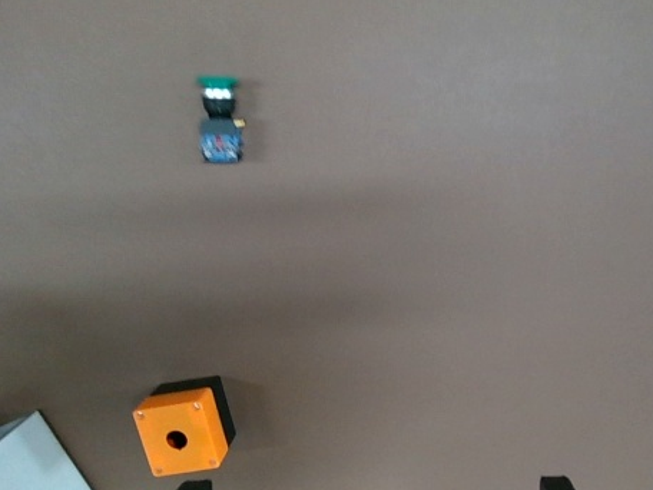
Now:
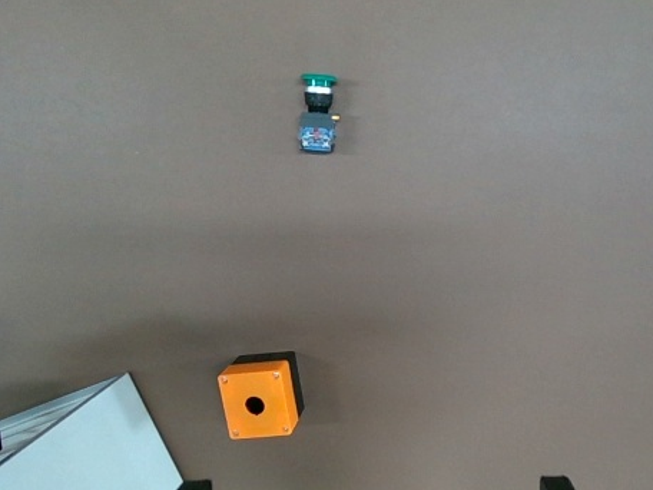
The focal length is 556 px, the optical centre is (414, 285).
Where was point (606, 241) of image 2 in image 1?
[541, 240]
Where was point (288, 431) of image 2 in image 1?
[216, 464]
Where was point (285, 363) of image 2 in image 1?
[208, 391]
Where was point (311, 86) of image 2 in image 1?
[209, 91]
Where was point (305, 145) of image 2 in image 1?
[208, 156]
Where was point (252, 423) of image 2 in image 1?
[176, 458]
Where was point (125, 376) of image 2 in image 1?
[34, 414]
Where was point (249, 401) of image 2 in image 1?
[170, 436]
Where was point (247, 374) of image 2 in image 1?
[164, 407]
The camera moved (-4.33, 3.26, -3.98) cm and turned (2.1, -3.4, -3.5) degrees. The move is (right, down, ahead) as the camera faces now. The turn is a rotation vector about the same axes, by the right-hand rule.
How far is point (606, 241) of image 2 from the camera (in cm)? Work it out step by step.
In image 1: (541, 240)
Lens distortion: small
With the camera's turn undone = (541, 240) rotated by (-2.1, 3.4, 3.5) degrees = (578, 269)
Parallax in x = 578 - 606 = -28 px
Pixels from centre = 578 - 414 = 164 px
Depth = (focal length * move right - pixels from centre * move ahead) / parallax = (556 * (-4.33) - 164 * (-3.98)) / (-28) = (-2407.48 - (-652.72)) / (-28) = -1754.76 / (-28) = 62.7 cm
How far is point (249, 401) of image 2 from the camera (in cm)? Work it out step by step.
In image 1: (170, 436)
Lens distortion: small
With the camera's turn undone = (170, 436) rotated by (-2.1, 3.4, 3.5) degrees = (197, 440)
Parallax in x = 197 - 249 = -52 px
Pixels from centre = 197 - 414 = -217 px
Depth = (focal length * move right - pixels from centre * move ahead) / parallax = (556 * (-4.33) - (-217) * (-3.98)) / (-52) = (-2407.48 - 863.66) / (-52) = -3271.14 / (-52) = 62.9 cm
